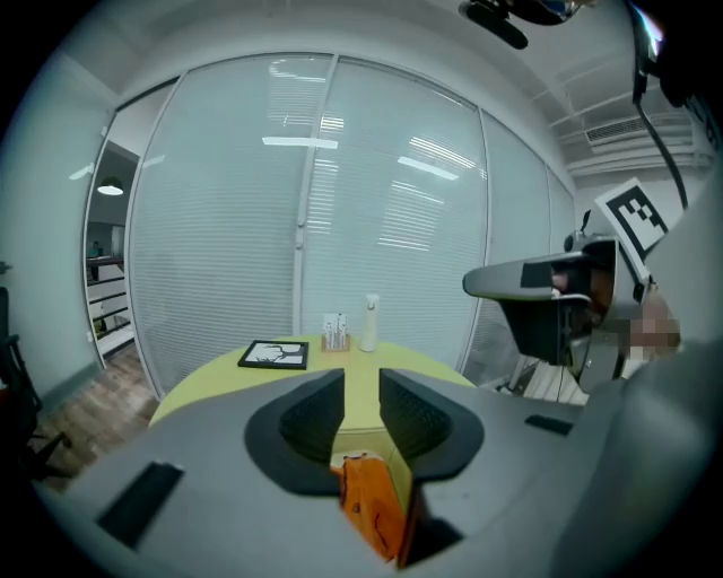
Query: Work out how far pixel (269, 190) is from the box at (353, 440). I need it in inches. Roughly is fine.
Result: About 33 in.
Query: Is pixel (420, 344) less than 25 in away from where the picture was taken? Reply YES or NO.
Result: NO.
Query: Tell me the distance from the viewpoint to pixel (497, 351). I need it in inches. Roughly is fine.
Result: About 49 in.
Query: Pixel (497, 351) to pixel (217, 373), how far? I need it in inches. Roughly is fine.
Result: About 72 in.
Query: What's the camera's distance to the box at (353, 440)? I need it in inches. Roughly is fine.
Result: About 10 in.
